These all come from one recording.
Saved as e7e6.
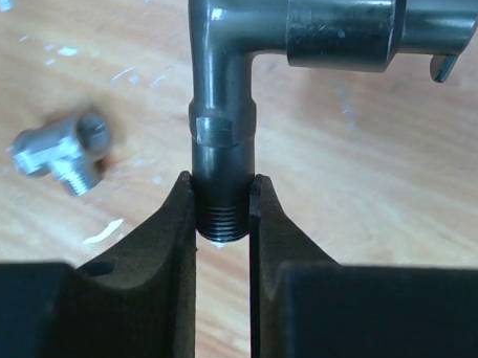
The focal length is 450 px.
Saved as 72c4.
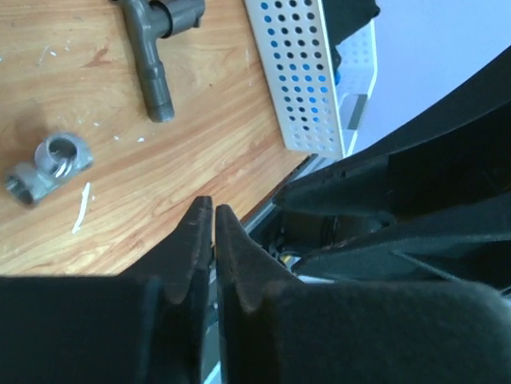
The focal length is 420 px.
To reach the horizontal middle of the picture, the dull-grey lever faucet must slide right.
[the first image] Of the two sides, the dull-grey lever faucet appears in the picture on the right.
